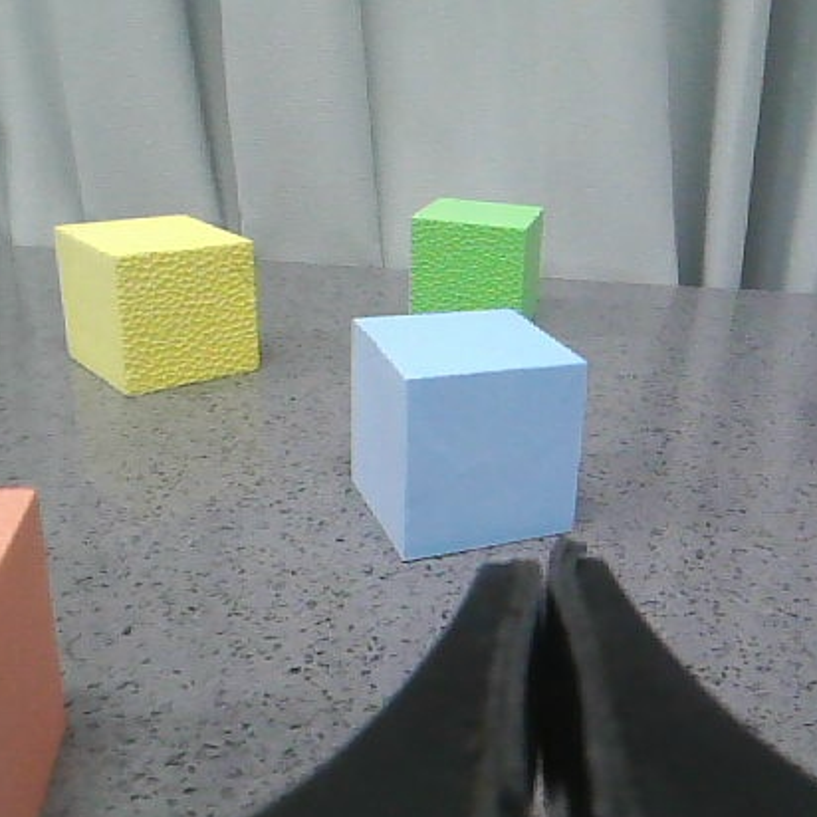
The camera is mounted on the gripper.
Q: Determine the physical width of the blue block. A rough figure will do.
A: ~8 centimetres.
Q: Depth of the blue block from the viewer? A rough figure will do.
A: ~29 centimetres.
Q: how far apart the blue block at (468, 429) and the speckled desk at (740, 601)
A rough figure will do.
A: ~10 centimetres.
